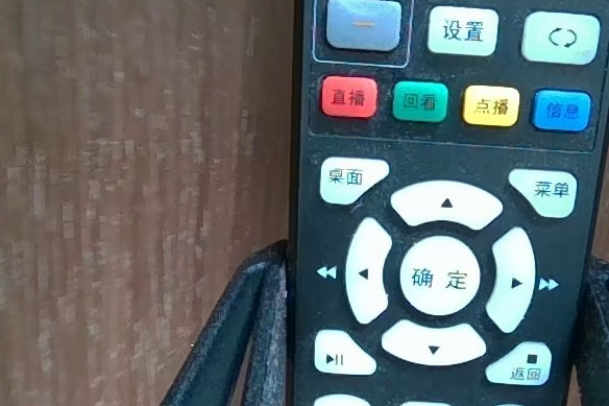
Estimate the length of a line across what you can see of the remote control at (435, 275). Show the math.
Real size ≈ 4.6 cm
Opposite edges: (290, 272), (581, 280)
Size in the image = √((581 - 290)² + (280 - 272)²) = 291 px
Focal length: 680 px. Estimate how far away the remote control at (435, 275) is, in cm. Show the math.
Depth = focal length × real size / size in the image = 680 × 4.6 / 291 = 10.7 cm
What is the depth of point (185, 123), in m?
0.133
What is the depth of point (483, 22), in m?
0.095
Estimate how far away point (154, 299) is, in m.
0.145
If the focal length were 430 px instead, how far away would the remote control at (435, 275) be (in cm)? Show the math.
Depth = focal length × real size / size in the image = 430 × 4.6 / 291 = 6.8 cm
